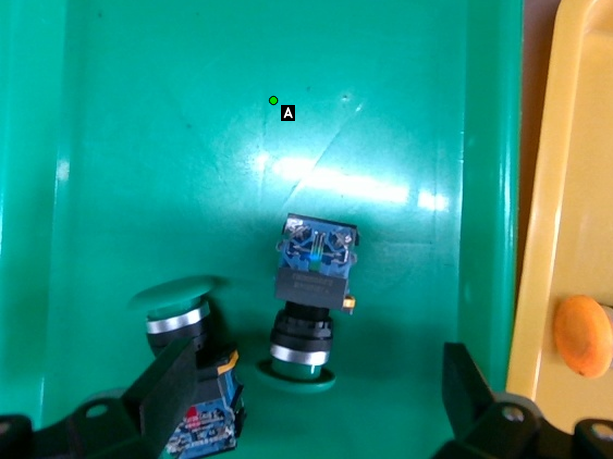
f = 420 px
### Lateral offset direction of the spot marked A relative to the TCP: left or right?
From what I can see, left.

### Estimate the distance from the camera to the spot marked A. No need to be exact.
That's 22cm.

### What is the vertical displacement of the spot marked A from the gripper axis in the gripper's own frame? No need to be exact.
You need 10cm up.

